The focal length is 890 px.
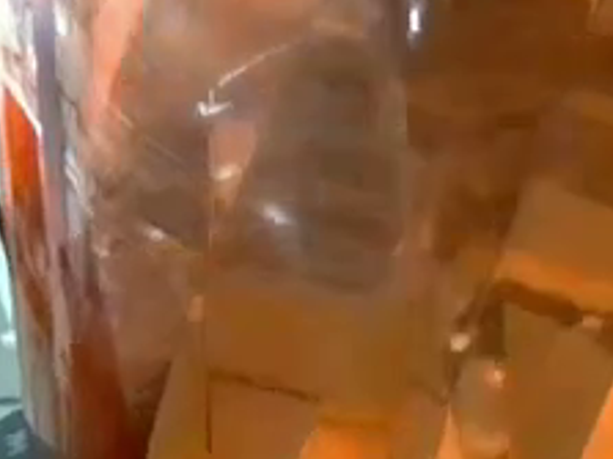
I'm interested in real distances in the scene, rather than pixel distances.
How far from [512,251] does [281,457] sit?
23 millimetres

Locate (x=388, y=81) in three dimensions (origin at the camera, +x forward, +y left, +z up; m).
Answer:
(0.064, -0.006, 0.011)

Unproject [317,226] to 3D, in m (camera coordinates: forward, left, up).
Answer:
(0.066, -0.001, 0.000)

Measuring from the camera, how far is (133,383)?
0.069 metres

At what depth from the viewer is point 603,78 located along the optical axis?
62mm

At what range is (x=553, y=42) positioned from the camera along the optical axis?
6.2cm

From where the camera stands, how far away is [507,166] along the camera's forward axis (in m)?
0.064

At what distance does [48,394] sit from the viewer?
7.1 centimetres

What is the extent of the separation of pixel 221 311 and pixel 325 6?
0.024m

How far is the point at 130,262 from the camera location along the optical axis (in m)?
0.068

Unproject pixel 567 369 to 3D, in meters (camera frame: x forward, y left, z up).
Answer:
(0.064, -0.019, -0.010)

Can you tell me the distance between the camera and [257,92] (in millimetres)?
66

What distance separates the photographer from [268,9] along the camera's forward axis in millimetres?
65

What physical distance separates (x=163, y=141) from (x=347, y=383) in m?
0.023

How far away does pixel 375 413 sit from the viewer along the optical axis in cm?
6.7
